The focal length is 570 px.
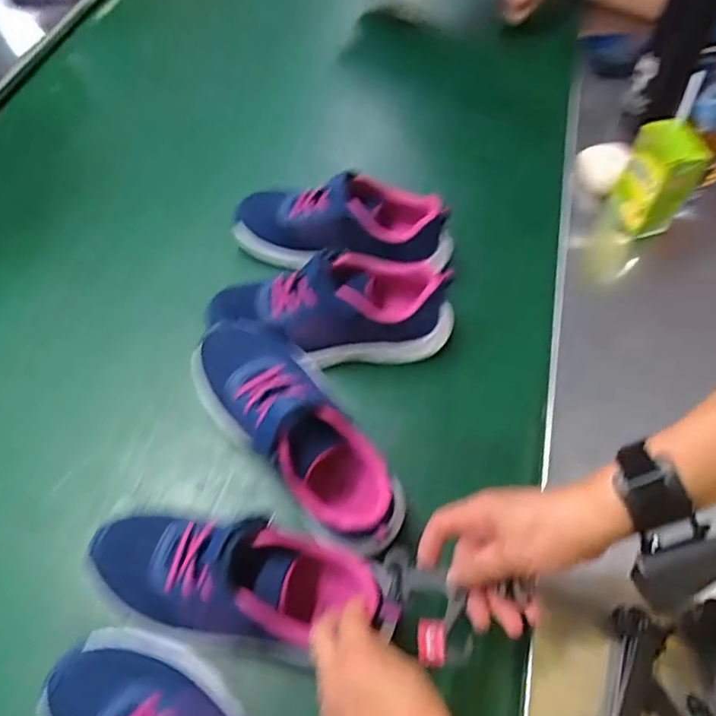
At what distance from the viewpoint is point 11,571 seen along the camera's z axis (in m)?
0.630

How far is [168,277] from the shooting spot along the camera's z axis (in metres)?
0.772

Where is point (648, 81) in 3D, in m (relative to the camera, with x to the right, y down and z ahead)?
(0.350, -0.333, 0.689)

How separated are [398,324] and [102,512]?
16.48 inches

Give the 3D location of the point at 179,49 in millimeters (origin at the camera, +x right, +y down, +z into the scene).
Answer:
(-342, -589, 1097)

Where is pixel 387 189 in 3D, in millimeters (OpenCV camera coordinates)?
(32, -182, 620)

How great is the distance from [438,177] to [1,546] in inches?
29.08

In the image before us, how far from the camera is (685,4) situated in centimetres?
67.7

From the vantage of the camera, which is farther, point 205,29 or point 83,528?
point 205,29

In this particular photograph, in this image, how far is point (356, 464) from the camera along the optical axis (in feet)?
1.512

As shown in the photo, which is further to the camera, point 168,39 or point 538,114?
point 168,39

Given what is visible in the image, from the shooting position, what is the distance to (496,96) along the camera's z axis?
84.1 cm

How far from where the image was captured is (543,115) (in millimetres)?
830

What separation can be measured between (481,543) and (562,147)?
673 millimetres

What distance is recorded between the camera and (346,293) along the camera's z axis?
0.531 metres

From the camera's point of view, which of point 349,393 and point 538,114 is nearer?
point 349,393

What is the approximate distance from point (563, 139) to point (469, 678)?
725mm

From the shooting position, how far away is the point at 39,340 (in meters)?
0.663

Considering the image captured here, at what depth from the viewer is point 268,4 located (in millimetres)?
1154

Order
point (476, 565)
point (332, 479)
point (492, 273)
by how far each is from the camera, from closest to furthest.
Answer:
point (476, 565) → point (332, 479) → point (492, 273)

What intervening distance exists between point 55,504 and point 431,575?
470 millimetres

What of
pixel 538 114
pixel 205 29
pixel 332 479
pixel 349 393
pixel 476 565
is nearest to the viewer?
pixel 476 565

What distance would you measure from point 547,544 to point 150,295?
590 mm
